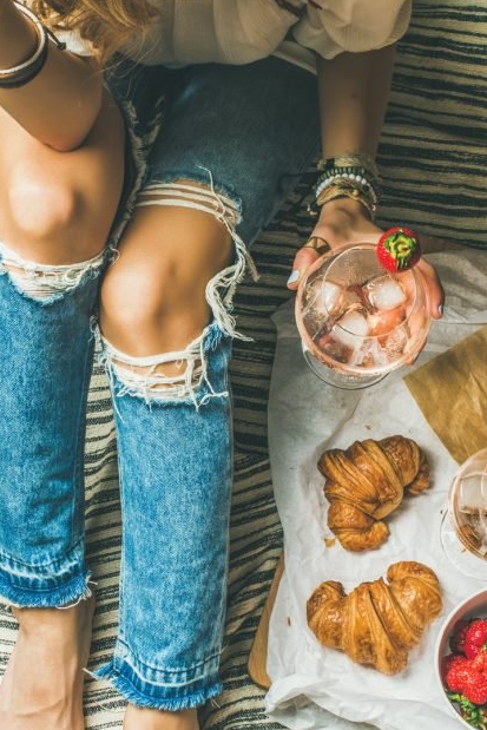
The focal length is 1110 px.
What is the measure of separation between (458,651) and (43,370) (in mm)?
585

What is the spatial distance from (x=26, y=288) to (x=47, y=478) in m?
0.24

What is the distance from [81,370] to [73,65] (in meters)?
0.36

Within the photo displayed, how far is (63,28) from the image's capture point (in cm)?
100

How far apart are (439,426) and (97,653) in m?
0.53

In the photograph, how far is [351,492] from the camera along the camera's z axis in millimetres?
1343

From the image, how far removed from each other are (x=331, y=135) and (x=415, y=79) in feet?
1.14

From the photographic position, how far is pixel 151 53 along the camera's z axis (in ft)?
3.95

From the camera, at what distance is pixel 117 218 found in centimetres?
122

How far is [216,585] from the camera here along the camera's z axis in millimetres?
1259

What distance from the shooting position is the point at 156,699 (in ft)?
4.17

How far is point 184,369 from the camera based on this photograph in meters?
1.19

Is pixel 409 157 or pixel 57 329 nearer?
pixel 57 329

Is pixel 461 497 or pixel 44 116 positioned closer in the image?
pixel 44 116

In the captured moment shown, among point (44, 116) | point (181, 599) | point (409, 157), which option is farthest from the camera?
point (409, 157)

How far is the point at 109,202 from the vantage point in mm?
1168

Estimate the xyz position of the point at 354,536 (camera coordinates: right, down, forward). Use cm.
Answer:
(14, 21, 135)

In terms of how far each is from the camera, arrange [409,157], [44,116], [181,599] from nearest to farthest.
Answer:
[44,116], [181,599], [409,157]

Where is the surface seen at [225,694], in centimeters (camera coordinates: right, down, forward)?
(-2, 42, 139)

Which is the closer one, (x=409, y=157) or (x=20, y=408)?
(x=20, y=408)

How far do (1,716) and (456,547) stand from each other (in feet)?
2.00

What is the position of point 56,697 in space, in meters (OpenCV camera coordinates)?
(-0.23, 0.42, 1.35)

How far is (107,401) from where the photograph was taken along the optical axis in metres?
1.46
